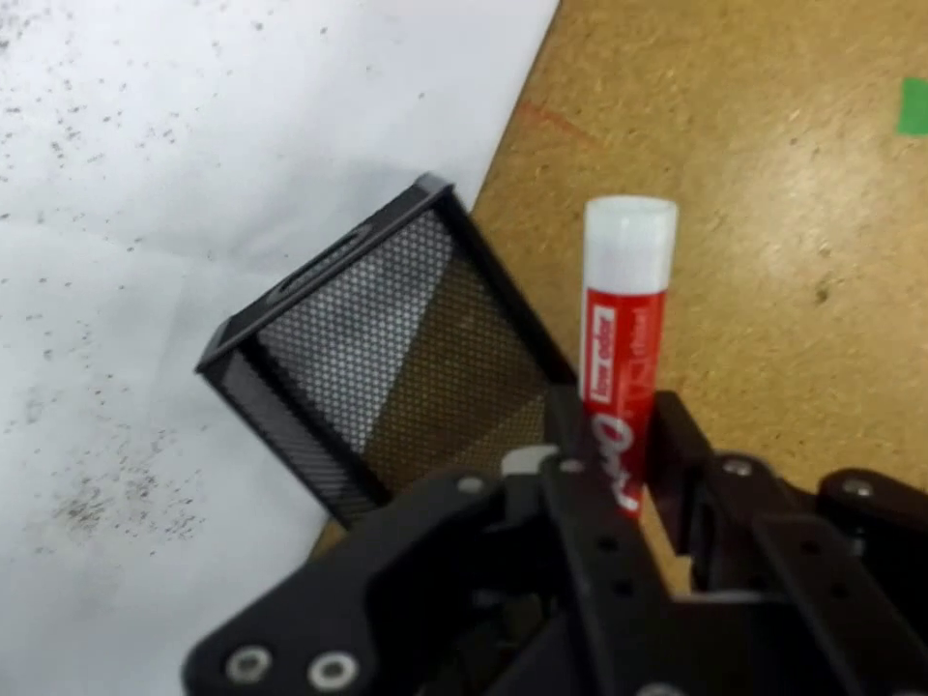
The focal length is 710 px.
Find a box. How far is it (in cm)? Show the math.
Location: (282, 441)
Edges: (278, 457), (513, 283)
Size in pixels = √((513 - 278)² + (457 - 283)²) = 292 px
Physical size ≈ 11.1 cm
Distance from the camera = focal length × physical size / size in pixels = 710 × 11.1 / 292 = 27.0 cm
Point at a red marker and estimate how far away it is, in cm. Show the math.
Location: (625, 348)
Edges: (581, 351), (657, 359)
Size in pixels = √((657 - 581)² + (359 - 351)²) = 76 px
Physical size ≈ 1.6 cm
Distance from the camera = focal length × physical size / size in pixels = 710 × 1.6 / 76 = 14.9 cm
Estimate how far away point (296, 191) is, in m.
0.262
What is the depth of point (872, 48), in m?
0.290
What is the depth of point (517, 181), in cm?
27.8
